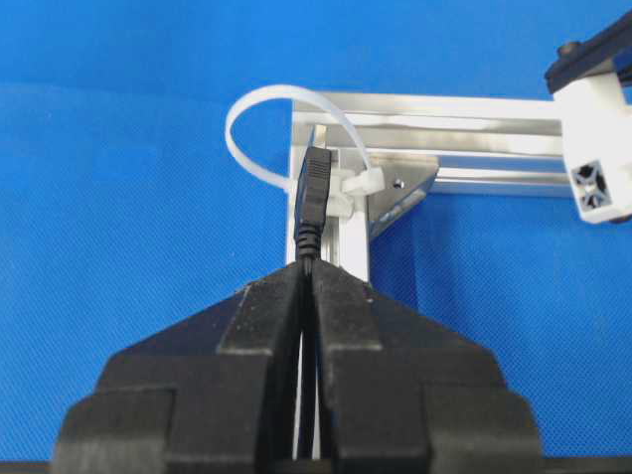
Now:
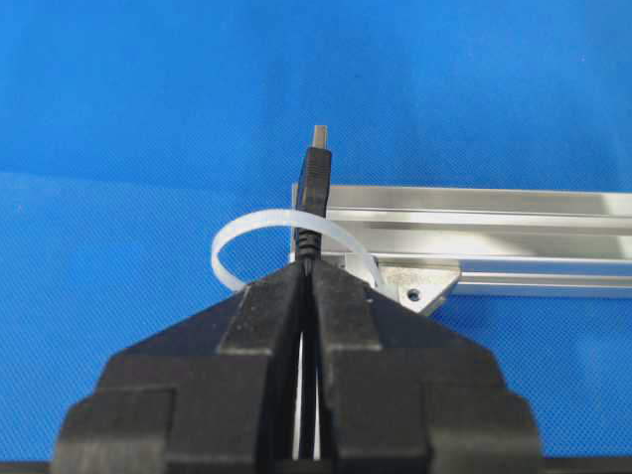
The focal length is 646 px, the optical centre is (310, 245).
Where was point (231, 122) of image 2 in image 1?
[237, 45]
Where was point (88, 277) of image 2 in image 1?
[112, 174]
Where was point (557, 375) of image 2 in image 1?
[522, 259]
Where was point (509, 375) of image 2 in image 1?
[479, 259]
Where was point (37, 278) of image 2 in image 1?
[66, 174]
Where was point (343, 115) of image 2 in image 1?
[339, 40]
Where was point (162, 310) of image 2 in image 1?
[177, 202]
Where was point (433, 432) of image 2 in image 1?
on the gripper
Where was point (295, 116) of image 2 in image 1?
[295, 40]
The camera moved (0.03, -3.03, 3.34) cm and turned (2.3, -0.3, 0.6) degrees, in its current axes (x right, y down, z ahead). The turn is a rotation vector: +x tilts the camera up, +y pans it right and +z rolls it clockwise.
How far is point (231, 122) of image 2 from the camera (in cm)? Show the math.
In image 1: (237, 45)
Lens distortion: small
With the camera's turn undone = (237, 45) rotated by (-2.3, 0.3, -0.6) degrees = (239, 74)
Parallax in y = 74 - 122 = -48 px
Pixels from centre = 74 - 245 = -171 px
Depth = (focal length · move down - pixels from centre · move ahead) / parallax = (646 · (-3.03) - (-171) · 3.34) / (-48) = (-1957.38 - (-571.14)) / (-48) = -1386.24 / (-48) = 28.9 cm
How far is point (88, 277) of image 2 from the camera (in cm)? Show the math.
In image 1: (112, 174)
Lens distortion: small
With the camera's turn undone = (112, 174) rotated by (-2.3, 0.3, -0.6) degrees = (116, 202)
Parallax in y = 202 - 277 = -75 px
Pixels from centre = 202 - 245 = -43 px
Depth = (focal length · move down - pixels from centre · move ahead) / parallax = (646 · (-3.03) - (-43) · 3.34) / (-75) = (-1957.38 - (-143.62)) / (-75) = -1813.76 / (-75) = 24.2 cm
